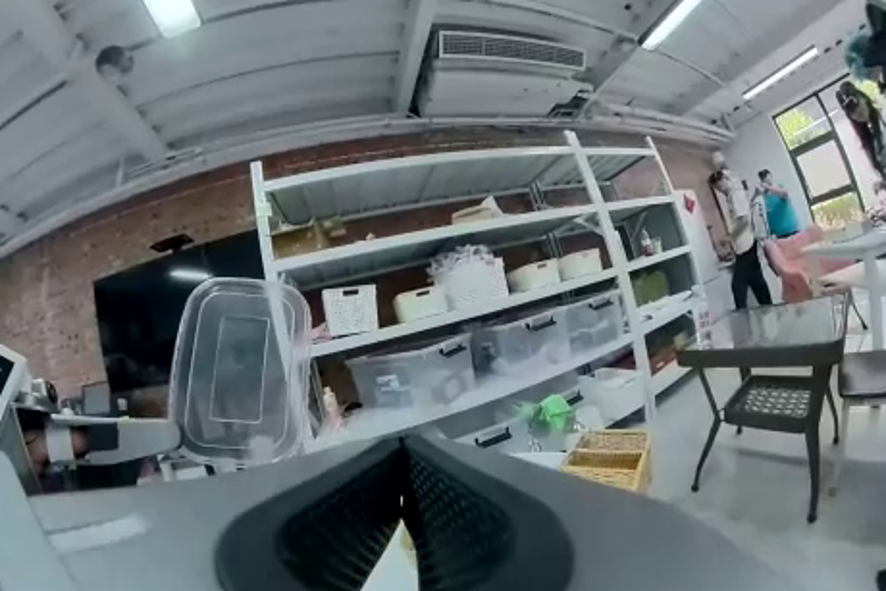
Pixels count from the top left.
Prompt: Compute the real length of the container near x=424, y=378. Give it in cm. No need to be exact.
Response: 62 centimeters.

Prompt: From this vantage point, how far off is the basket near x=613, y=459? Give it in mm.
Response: It's about 362 millimeters away.

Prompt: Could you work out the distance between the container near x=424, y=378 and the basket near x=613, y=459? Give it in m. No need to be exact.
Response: Just about 0.96 meters.

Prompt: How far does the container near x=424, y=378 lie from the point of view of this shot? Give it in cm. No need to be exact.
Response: It's roughly 129 centimeters from the lens.

